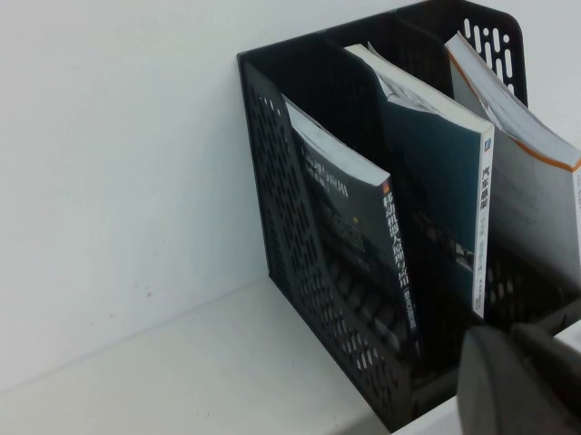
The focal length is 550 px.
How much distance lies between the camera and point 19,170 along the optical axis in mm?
463

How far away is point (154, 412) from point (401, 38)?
44.9cm

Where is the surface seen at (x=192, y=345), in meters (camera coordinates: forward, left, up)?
(0.613, 0.106, -0.135)

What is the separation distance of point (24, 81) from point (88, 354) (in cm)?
30.6

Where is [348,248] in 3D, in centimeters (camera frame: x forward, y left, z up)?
(47.5, -5.3, -2.1)

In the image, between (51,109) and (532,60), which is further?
(532,60)

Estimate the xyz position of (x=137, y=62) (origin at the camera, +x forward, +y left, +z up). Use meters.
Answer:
(0.466, 0.126, 0.137)

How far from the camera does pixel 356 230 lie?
0.44 meters

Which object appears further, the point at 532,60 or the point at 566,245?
the point at 532,60

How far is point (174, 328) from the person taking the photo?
635mm

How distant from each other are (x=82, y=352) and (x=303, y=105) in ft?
1.16

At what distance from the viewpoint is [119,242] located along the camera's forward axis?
1.790 feet

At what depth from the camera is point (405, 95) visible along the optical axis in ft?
1.46

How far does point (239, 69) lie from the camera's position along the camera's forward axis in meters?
0.51

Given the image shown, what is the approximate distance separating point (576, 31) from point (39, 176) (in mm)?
620

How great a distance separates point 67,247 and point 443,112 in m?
0.36

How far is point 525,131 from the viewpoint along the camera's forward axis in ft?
1.53

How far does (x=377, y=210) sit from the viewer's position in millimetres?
399

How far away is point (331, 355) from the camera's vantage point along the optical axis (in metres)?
0.58

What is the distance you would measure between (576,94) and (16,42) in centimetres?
66.6

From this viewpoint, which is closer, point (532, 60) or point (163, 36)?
point (163, 36)
